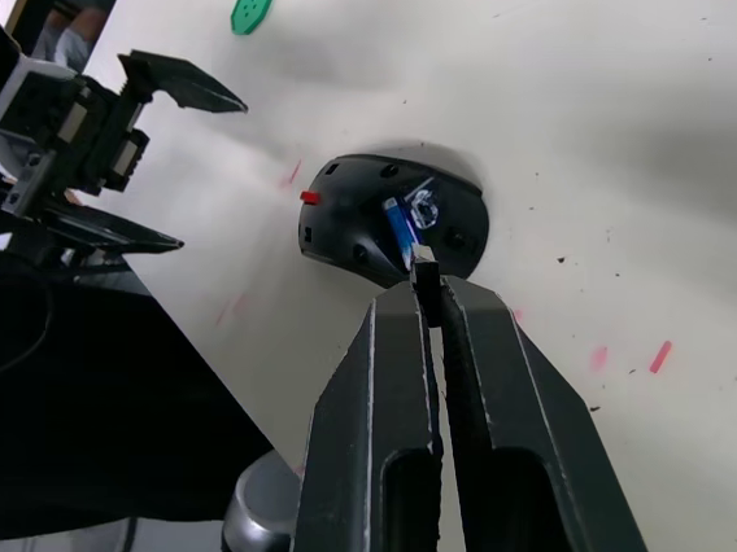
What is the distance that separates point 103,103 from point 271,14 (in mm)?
184

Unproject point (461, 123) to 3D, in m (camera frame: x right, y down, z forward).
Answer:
(0.045, -0.074, 0.242)

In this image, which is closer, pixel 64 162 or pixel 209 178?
pixel 64 162

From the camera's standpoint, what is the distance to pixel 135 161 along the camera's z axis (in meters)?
0.27

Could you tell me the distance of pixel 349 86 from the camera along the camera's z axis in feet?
1.00

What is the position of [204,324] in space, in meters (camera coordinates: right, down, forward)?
(-0.108, 0.032, 0.339)

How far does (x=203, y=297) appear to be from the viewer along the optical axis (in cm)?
34.7

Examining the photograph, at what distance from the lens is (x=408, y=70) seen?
10.79 inches

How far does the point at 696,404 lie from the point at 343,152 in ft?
0.70

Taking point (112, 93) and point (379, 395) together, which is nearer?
point (379, 395)

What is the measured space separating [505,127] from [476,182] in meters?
0.03

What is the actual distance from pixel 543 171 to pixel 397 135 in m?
0.09

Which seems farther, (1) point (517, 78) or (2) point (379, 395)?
(1) point (517, 78)

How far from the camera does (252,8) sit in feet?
1.30

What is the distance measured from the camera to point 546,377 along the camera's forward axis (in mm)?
68

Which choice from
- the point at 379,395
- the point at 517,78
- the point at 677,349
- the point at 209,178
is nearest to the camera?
the point at 379,395

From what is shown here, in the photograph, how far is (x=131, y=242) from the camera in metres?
0.22

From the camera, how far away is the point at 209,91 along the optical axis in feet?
0.84

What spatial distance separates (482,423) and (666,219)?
0.478 ft

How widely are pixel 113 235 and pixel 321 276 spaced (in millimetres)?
104

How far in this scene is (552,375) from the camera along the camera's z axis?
69 millimetres

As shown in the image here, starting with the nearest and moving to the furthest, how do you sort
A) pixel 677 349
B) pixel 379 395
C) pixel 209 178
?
pixel 379 395
pixel 677 349
pixel 209 178

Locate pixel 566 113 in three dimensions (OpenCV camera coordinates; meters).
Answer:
(0.082, -0.068, 0.206)
